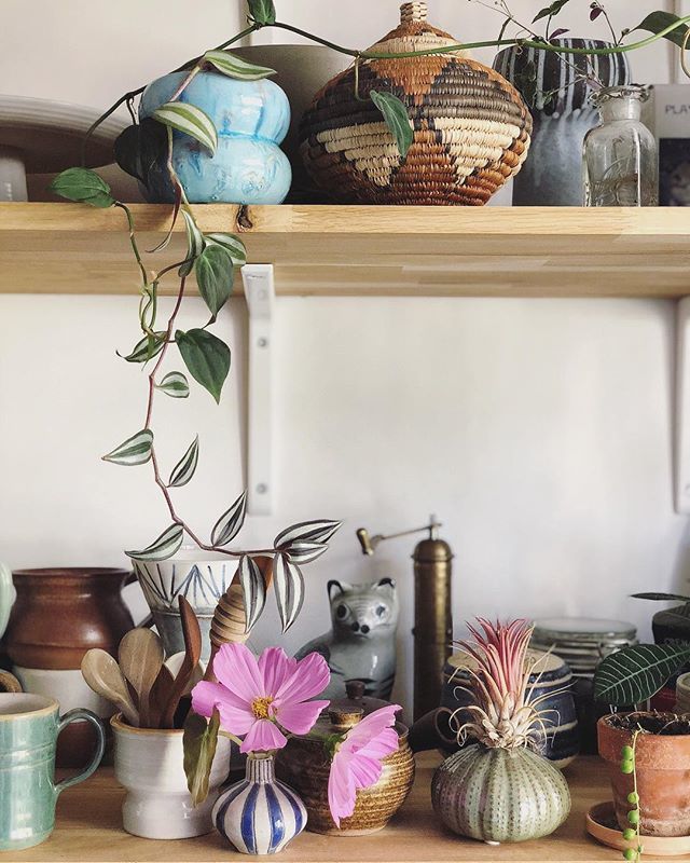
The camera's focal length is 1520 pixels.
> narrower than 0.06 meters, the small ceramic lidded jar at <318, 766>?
No.
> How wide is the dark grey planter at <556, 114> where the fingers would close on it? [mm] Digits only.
85
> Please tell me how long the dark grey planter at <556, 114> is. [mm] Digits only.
124
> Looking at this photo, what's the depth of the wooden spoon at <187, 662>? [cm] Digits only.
103.6
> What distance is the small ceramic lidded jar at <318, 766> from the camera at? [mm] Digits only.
1007
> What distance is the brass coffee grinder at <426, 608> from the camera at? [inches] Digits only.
48.7
